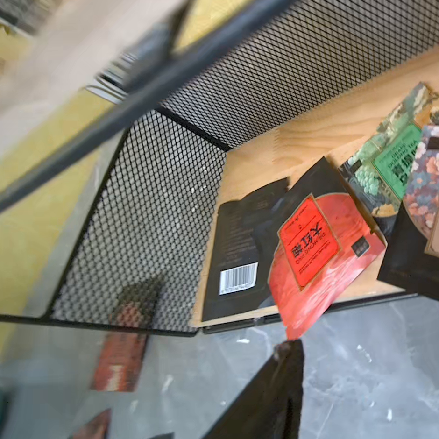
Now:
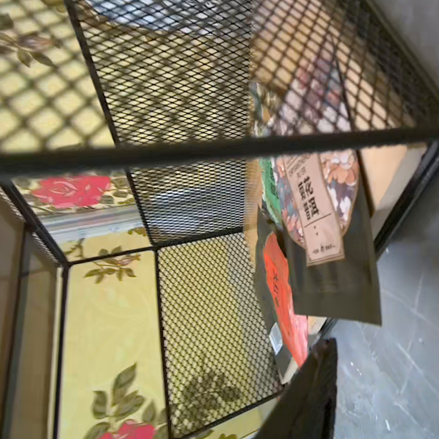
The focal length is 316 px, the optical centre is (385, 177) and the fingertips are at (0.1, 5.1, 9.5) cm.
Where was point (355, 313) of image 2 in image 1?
out of view
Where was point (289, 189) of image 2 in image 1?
[438, 187]
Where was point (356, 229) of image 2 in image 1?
out of view
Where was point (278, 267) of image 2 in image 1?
[330, 225]
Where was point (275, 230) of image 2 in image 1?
[355, 194]
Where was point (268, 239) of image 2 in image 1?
[332, 196]
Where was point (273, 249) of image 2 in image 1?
[337, 207]
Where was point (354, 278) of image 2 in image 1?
out of view
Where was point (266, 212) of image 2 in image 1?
[348, 174]
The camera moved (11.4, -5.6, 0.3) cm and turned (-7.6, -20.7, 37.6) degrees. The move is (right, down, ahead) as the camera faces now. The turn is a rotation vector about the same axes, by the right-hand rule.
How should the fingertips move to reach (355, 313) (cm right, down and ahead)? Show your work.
Match in image 1: out of view, so can't triangulate
Depth by eye ≈ 10.6 cm
Right of the camera ≈ -1.0 cm
Down from the camera ≈ 4.3 cm
From the fingertips = (right, down, depth) - fingertips = (-1.0, 4.3, 10.6) - (0.1, 5.1, 9.5) = (-1.1, -0.8, 1.1) cm
If I closed now, would that point be between the fingertips? maybe
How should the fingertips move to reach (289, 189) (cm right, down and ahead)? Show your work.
Match in image 1: (438, 187)
Lens distortion: small
With the camera's turn undone = (438, 187) rotated by (7.6, 20.7, -37.6) degrees = (541, 66)
Disparity in x = 541 - 289 = 252 px
Pixels from centre = 541 - 385 = 156 px
Depth = (focal length × move right - pixels from centre × move ahead) / disparity = (316 × 11.4 - 156 × 0.3) / 252 = (3602.4 - 46.8) / 252 = 3555.6 / 252 = 14.1 cm
Right of the camera = (x - centre x) × depth / focal length = (289 - 385) × 14.1 / 316 = -4.3 cm
Down from the camera = (y - centre y) × depth / focal length = (189 - 177) × 14.1 / 316 = 0.5 cm
From the fingertips = (right, down, depth) - fingertips = (-4.3, 0.5, 14.1) - (0.1, 5.1, 9.5) = (-4.4, -4.6, 4.6) cm
If I closed now, would that point be between the fingertips? no
